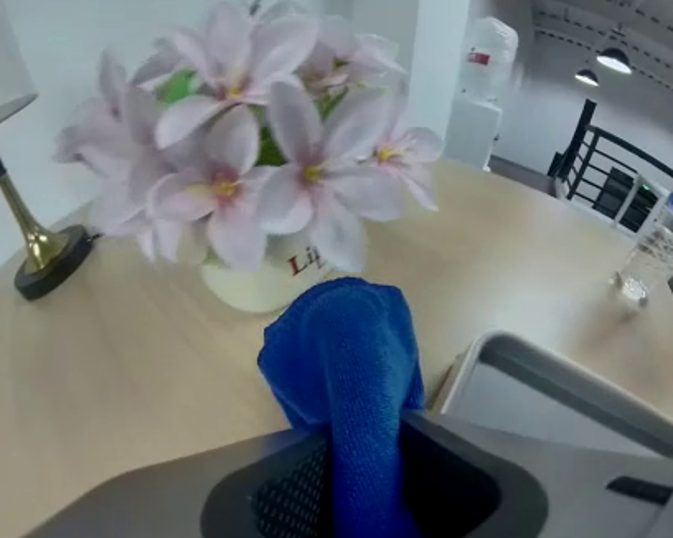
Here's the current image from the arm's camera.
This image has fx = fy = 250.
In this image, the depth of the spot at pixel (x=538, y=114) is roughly 282.9 centimeters.
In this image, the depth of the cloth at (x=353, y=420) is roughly 7.9 centimeters.
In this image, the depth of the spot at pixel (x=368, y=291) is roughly 11.3 centimeters.
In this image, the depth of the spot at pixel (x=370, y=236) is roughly 26.9 centimeters.
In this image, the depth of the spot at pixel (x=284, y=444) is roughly 6.9 centimeters.
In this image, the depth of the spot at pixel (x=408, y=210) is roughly 31.3 centimeters.
